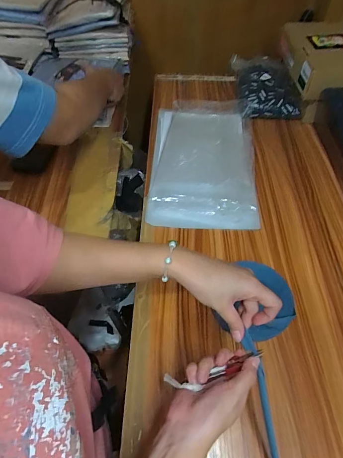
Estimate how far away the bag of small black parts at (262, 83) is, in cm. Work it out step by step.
Opposite edges: (236, 93), (300, 93)
Physical size: about 17.8 cm
Size in pixels = 300 - 236 = 64 px
Focal length: about 300 px
Depth = focal length * physical size / size in pixels = 300 * 17.8 / 64 = 83.4 cm
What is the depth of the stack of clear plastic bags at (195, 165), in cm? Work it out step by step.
Opposite edges: (202, 101), (202, 229)
Physical size: about 29.6 cm
Size in pixels = 229 - 101 = 128 px
Depth = focal length * physical size / size in pixels = 300 * 29.6 / 128 = 69.4 cm
